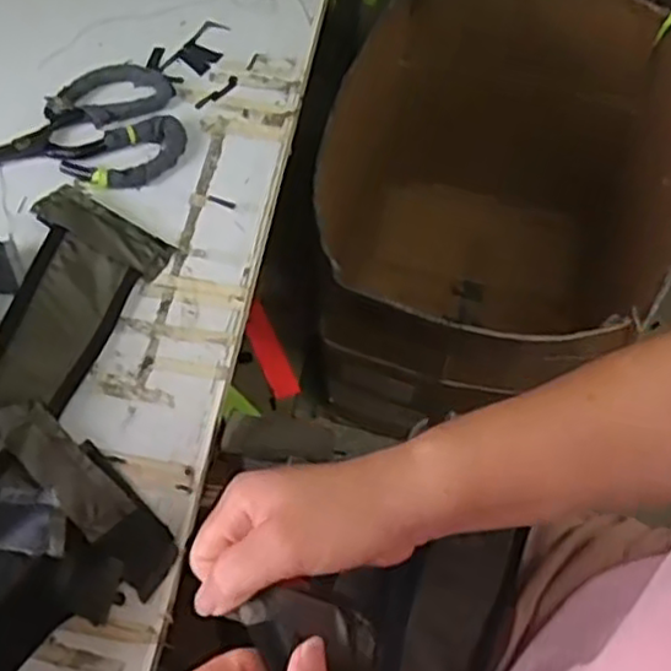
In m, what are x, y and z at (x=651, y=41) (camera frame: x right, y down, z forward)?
(0.412, -0.385, 1.025)

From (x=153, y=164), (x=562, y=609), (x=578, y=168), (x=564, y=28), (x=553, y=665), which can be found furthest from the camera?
(x=578, y=168)

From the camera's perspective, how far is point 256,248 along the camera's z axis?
574mm

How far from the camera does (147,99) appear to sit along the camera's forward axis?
2.020 feet

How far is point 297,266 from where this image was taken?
112.1 centimetres

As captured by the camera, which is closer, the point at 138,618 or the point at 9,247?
the point at 138,618

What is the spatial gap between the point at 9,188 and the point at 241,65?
0.21 m

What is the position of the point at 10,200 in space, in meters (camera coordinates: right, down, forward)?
(-0.243, -0.101, 0.587)

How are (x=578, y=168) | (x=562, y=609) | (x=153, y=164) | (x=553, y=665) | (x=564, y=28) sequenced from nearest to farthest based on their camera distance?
1. (x=553, y=665)
2. (x=562, y=609)
3. (x=153, y=164)
4. (x=564, y=28)
5. (x=578, y=168)

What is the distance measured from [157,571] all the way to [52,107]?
0.36m

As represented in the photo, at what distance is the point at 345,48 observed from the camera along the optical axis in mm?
1069

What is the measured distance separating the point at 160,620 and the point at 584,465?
26.1 centimetres

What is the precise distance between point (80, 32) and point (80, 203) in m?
0.18

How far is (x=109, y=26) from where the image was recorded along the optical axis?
25.77 inches

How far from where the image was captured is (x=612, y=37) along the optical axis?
1.03 m

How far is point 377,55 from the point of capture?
3.703 feet

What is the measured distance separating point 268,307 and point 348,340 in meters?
0.21

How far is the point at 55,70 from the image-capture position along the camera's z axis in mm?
641

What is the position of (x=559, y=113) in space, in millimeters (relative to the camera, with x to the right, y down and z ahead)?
(319, -317, 1122)

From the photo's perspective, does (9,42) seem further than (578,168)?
No

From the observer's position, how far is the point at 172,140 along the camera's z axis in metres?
0.60

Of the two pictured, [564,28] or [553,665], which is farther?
[564,28]

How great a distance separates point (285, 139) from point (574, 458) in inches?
13.56
